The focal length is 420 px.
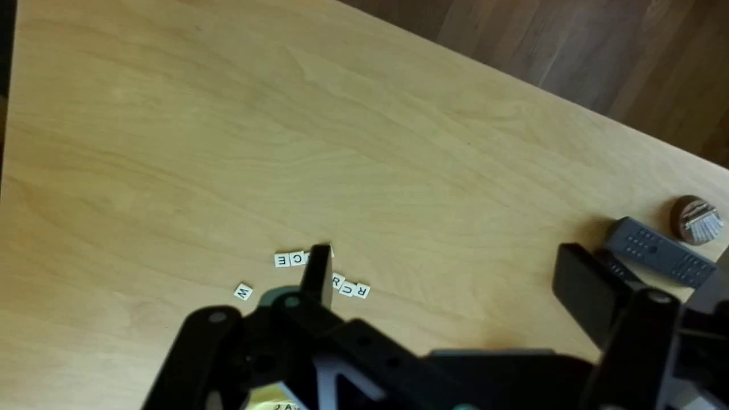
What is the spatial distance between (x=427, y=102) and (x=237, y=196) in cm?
25.5

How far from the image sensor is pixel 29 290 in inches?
21.80

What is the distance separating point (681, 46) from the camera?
1199mm

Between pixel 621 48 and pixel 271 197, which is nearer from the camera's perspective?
pixel 271 197

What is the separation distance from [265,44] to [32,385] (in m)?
0.599

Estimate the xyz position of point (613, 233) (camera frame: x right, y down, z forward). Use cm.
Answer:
(30.7, 3.2, 52.2)

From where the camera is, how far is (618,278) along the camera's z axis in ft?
0.424

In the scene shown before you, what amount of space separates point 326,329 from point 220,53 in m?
0.434

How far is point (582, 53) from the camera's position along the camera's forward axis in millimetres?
1195

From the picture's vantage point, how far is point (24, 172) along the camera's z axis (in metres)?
0.496

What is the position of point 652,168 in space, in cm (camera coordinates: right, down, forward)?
(35.6, -4.9, 52.3)

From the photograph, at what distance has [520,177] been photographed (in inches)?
20.46

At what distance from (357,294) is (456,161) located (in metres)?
0.223

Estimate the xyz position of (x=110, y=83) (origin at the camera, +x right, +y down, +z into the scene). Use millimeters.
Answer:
(-284, -138, 463)

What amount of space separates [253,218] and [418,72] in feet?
0.875

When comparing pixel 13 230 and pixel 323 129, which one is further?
pixel 13 230

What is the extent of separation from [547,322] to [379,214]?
29.7 cm

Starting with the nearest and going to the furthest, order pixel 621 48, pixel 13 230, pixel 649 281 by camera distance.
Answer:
pixel 13 230
pixel 649 281
pixel 621 48

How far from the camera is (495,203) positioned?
53.2cm

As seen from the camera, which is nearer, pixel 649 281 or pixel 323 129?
pixel 323 129

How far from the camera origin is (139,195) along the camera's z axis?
51.0 centimetres

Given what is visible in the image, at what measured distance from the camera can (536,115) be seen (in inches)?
19.36

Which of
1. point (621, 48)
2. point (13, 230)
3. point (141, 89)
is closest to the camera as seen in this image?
point (141, 89)
